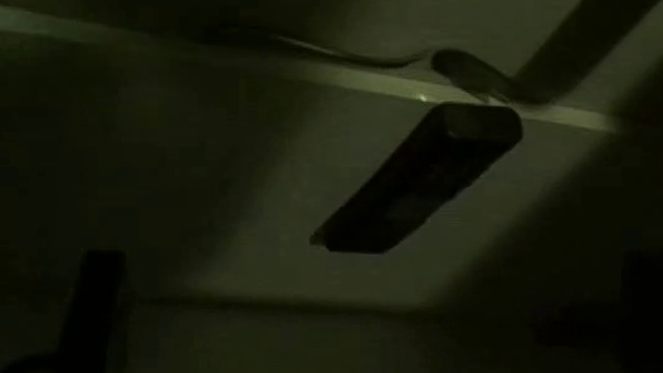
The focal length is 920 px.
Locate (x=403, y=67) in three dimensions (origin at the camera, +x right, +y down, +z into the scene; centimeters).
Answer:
(3.9, -6.7, 52.7)

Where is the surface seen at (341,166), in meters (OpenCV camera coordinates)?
(0.005, -0.013, 0.612)

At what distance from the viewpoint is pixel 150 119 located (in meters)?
0.53

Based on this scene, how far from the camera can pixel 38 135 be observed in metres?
0.53

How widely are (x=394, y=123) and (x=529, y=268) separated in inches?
12.83

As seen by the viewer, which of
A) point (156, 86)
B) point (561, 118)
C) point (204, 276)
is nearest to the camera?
point (156, 86)

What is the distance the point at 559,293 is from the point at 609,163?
0.944 feet

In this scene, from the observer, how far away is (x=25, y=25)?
0.43 metres

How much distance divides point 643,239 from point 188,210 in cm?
38.8

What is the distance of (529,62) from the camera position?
1.771ft

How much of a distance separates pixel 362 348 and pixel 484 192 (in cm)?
28.6

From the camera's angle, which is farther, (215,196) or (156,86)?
(215,196)

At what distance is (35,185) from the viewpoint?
0.59m

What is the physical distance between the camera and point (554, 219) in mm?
741

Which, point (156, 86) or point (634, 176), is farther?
point (634, 176)

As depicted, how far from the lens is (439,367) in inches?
37.06

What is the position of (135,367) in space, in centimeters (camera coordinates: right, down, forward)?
(-17.1, 15.8, 79.0)

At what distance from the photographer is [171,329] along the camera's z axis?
32.29 inches

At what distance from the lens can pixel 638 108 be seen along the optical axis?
0.61m

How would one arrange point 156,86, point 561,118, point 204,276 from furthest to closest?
1. point 204,276
2. point 561,118
3. point 156,86

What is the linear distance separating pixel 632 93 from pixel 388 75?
16.0 centimetres

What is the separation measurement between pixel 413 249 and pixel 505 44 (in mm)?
284

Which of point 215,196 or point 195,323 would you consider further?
point 195,323
